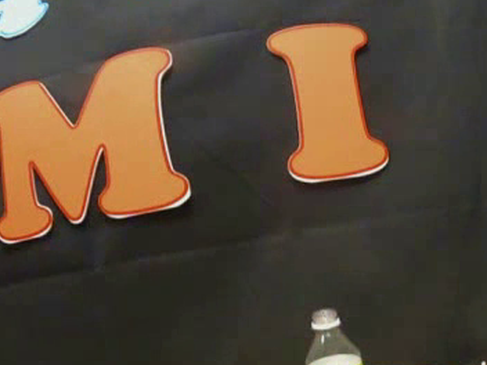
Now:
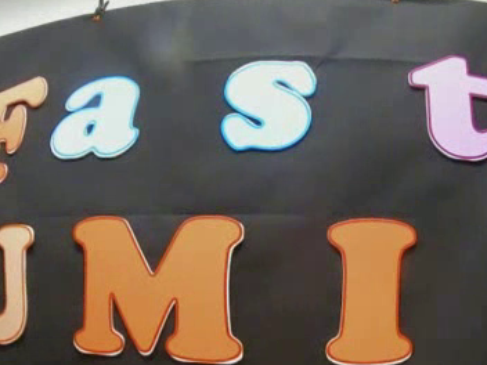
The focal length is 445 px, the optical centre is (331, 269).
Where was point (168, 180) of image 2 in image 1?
[82, 35]
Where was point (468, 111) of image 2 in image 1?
out of view
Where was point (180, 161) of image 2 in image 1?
[94, 16]
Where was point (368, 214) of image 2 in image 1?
[310, 21]
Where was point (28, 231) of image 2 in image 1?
out of view
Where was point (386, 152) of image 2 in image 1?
out of view
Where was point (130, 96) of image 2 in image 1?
out of view
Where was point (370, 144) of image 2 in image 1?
out of view
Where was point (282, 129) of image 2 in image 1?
out of view
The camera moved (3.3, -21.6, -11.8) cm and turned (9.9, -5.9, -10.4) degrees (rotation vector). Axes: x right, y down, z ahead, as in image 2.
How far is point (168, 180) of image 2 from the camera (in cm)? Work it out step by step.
Match in image 1: (82, 35)
Lens distortion: too large to triangulate
Estimated depth: about 79.6 cm
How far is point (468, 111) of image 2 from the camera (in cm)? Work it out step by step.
Match in image 1: out of view, so can't triangulate
Estimated depth: about 84.4 cm
